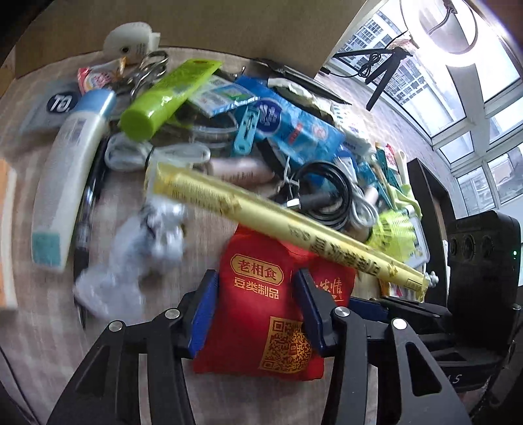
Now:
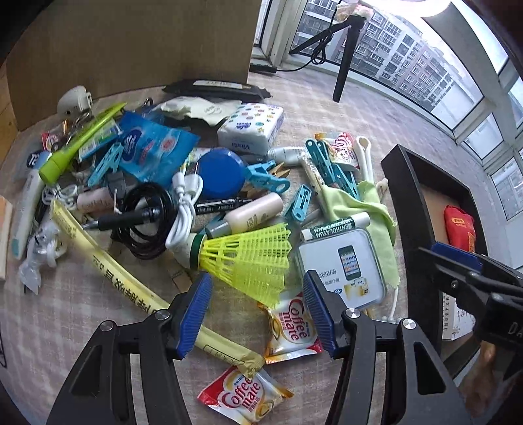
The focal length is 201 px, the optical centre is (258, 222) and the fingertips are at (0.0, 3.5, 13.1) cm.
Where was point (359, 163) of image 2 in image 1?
[399, 170]
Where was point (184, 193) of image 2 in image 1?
[352, 182]
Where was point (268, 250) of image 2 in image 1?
[406, 228]
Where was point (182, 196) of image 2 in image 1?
[354, 185]
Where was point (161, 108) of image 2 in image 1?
[288, 87]
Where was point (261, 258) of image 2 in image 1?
[404, 234]
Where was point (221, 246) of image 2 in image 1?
[380, 225]
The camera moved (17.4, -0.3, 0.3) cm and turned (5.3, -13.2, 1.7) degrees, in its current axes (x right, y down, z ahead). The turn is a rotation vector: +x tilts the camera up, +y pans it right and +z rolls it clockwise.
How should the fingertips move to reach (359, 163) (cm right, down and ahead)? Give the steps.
Same point in image 1: (399, 170)
Lens distortion: too large to triangulate
Estimated depth ≈ 21.4 cm
Right of the camera ≈ 12.3 cm
Down from the camera ≈ -7.0 cm
From the fingertips = (right, down, depth) - fingertips = (12.3, -7.0, 21.4) - (0.0, 3.5, 13.1) = (12.3, -10.5, 8.3) cm
Between the fingers? no
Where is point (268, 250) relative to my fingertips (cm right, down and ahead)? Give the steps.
Same point in image 1: (406, 228)
Lens distortion: too large to triangulate
Estimated depth ≈ 12.2 cm
Right of the camera = (x - centre x) * depth / focal length = (268 - 258) * 12.2 / 201 = 0.6 cm
Down from the camera = (y - centre y) * depth / focal length = (250 - 222) * 12.2 / 201 = 1.7 cm
From the fingertips = (right, down, depth) - fingertips = (0.6, 1.7, 12.2) - (0.0, 3.5, 13.1) = (0.6, -1.8, -0.9) cm
Between the fingers? no
